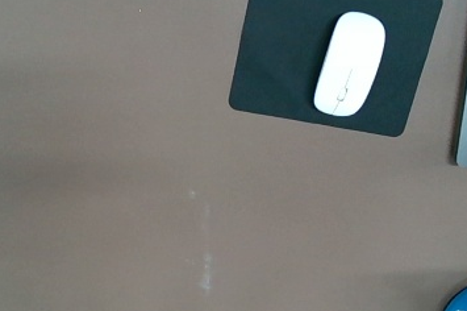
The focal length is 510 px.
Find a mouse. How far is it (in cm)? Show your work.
Location: (350, 62)
Edges: (334, 115), (366, 15)
Size in pixels = sqrt((366 - 334)^2 + (115 - 15)^2) = 105 px
Physical size ≈ 11.1 cm
Depth = focal length * physical size / size in pixels = 510 * 11.1 / 105 = 53.9 cm
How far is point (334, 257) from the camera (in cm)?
63.9
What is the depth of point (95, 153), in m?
0.578
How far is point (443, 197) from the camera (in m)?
0.620
